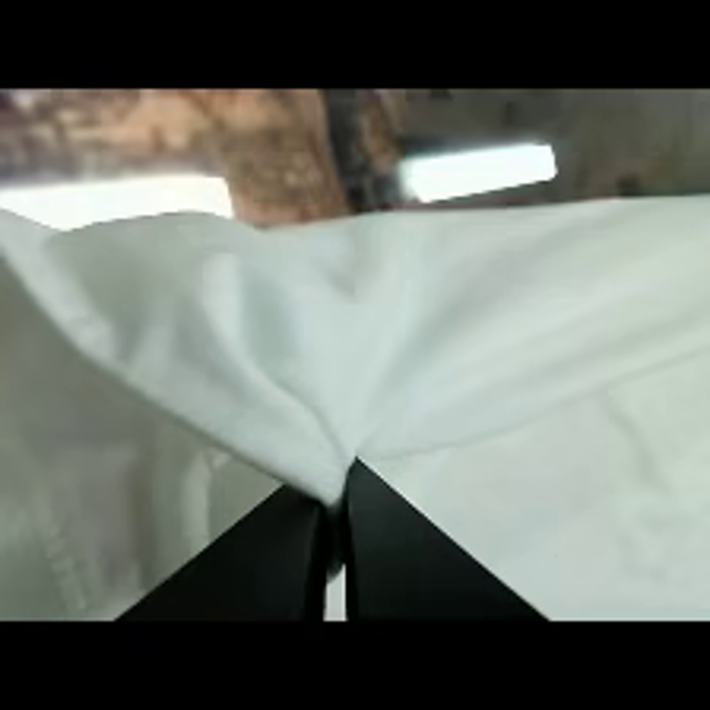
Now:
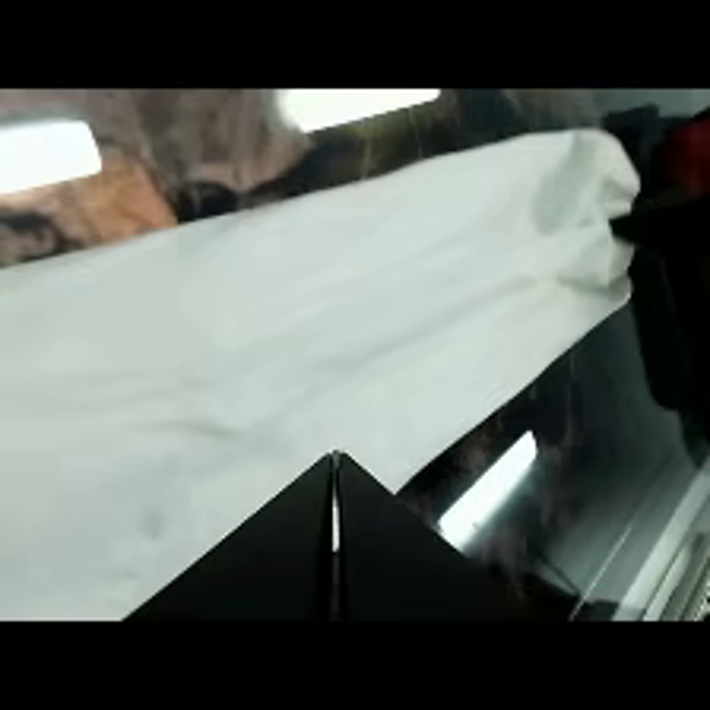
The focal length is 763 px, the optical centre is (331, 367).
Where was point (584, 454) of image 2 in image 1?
out of view
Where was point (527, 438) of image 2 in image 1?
out of view
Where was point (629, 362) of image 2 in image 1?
out of view
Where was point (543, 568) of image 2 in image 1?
out of view
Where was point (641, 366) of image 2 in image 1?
out of view
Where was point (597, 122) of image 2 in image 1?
out of view
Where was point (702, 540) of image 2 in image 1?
out of view
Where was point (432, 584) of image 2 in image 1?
on the gripper
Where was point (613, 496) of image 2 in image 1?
out of view
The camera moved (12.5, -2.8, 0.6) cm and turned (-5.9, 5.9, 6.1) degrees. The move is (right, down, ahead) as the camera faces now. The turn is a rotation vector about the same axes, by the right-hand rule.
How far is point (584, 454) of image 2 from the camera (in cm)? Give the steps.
Match in image 1: out of view, so can't triangulate
Depth by eye ~ 71.6 cm
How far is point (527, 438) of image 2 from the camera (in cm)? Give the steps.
Match in image 1: out of view, so can't triangulate
Depth by eye ~ 64.3 cm
